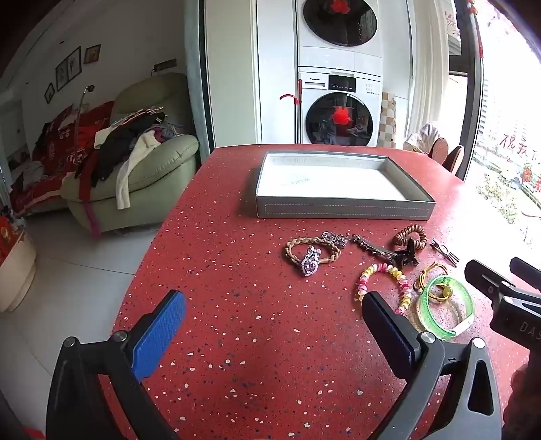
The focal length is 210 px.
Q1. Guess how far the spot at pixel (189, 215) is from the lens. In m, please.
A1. Approximately 0.326 meters

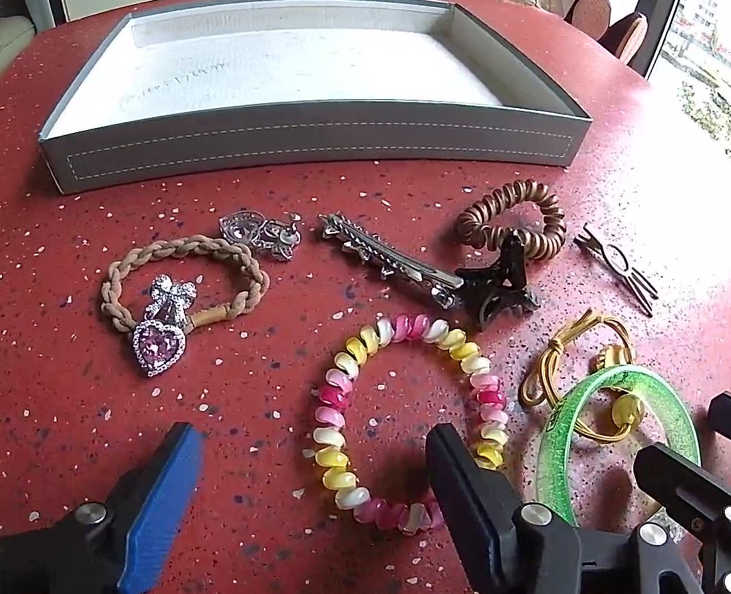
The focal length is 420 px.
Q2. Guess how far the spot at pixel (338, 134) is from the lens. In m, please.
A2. Approximately 0.189 meters

